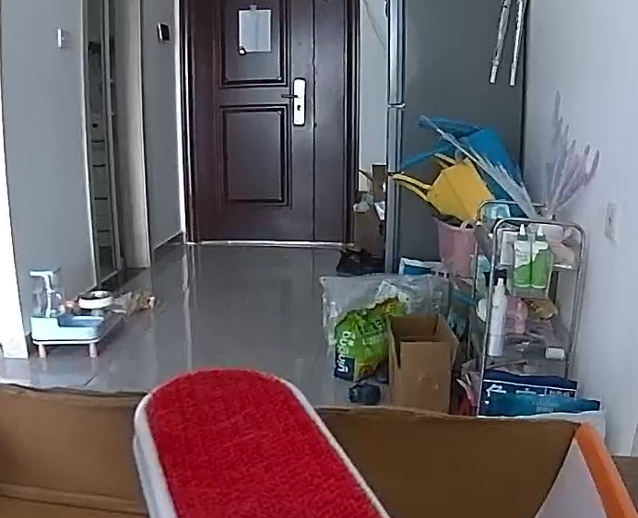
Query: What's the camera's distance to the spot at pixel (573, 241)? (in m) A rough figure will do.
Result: 1.7
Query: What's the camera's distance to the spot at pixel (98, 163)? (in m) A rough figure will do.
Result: 3.5
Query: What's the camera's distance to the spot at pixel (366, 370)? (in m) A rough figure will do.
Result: 2.4
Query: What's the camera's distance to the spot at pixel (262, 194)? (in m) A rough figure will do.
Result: 4.6
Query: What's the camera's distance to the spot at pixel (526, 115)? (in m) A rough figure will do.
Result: 2.7
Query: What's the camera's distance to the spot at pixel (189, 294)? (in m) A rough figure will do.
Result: 3.6
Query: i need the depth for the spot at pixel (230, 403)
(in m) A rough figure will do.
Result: 0.2
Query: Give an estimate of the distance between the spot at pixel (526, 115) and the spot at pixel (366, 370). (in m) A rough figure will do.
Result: 1.2
